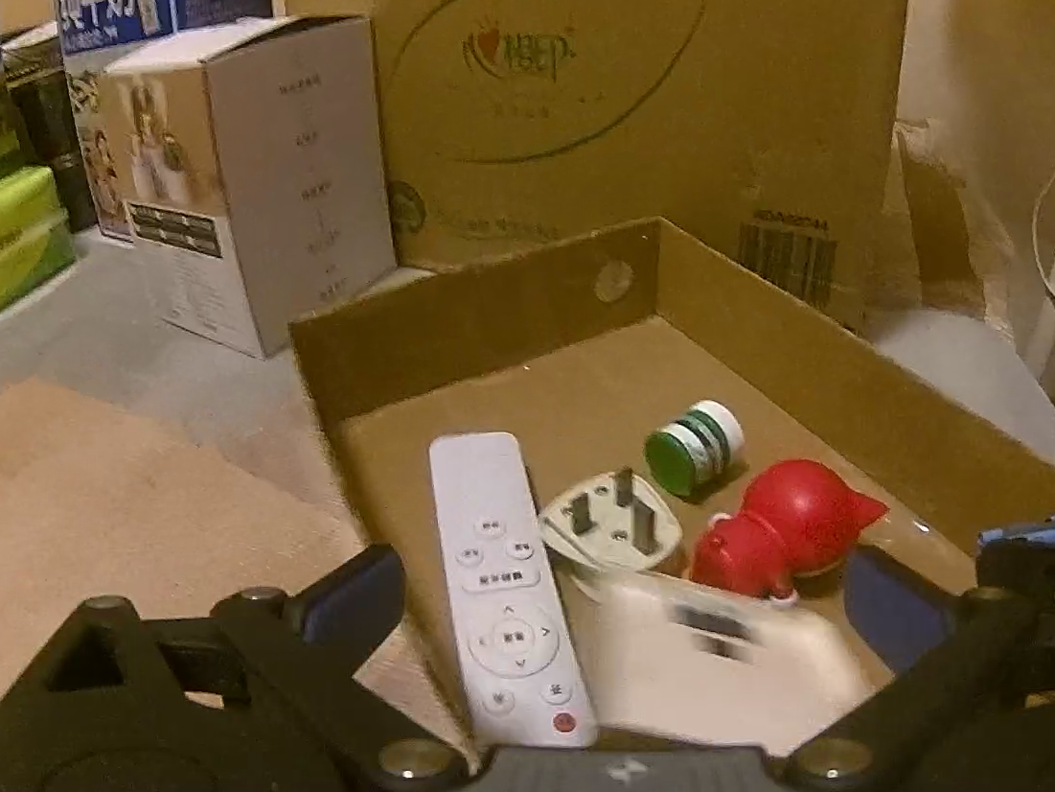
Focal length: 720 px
Q1. What width must the gripper clear to close on the red toy?
A1. approx. 3.9 centimeters

Q2. Need the closer of the red toy and the white box near [243, 132] to the camera.
A2. the red toy

Q3. If I drew a straight line from the red toy near [797, 523] to the white box near [243, 132], how long would it be?
A3. approx. 33.3 centimeters

